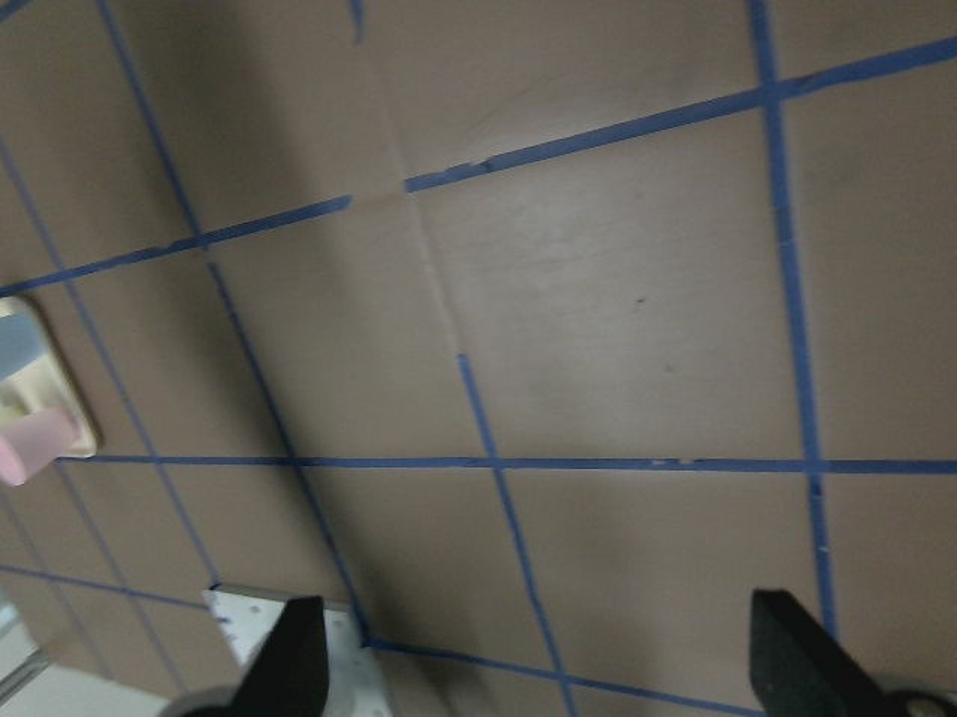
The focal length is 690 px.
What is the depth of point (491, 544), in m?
0.631
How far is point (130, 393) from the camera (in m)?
0.797
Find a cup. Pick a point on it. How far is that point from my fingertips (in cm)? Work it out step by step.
Where the fingertips would meet: at (534, 613), depth ≈ 16.0 cm
Cup: at (38, 436), depth ≈ 84.6 cm
Forward = object depth − fingertip depth = 84.6 − 16.0 = 68.6 cm
Right of the fingertips ≈ -56.3 cm
Down from the fingertips ≈ 4.2 cm
Straight-line distance = √(forward² + right² + down²) = √(68.6² + (-56.3)² + 4.2²) = 88.8 cm
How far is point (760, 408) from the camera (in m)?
0.453
